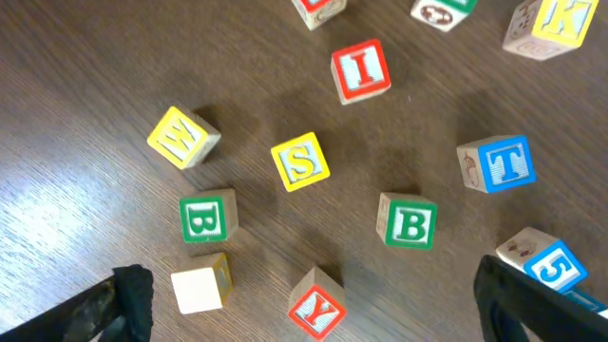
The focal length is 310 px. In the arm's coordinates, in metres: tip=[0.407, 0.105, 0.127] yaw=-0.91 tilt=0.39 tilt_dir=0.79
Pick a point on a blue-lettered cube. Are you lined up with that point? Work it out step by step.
Blue-lettered cube: at (544, 264)
Spot straight below the gripper: (312, 204)
Gap right in the image ~ 0.151 m
Gap up in the image ~ -0.031 m
Image right, in the arm's axes = (cos(yaw), sin(yaw)) = (cos(-0.91), sin(-0.91)) = (0.614, -0.790)
Image up, in the arm's axes = (-sin(yaw), cos(yaw)) = (0.790, 0.614)
Move = gap right * image right + gap up * image up = 0.151 * (0.614, -0.790) + (-0.031) * (0.790, 0.614) = (0.068, -0.138) m
Goal = tip + move = (0.407, 0.105) + (0.068, -0.138) = (0.475, -0.033) m
Length of the move = sqrt(0.068**2 + (-0.138)**2) = 0.154 m
Lined up (within 0.02 m)? 0.154 >= 0.02, so no
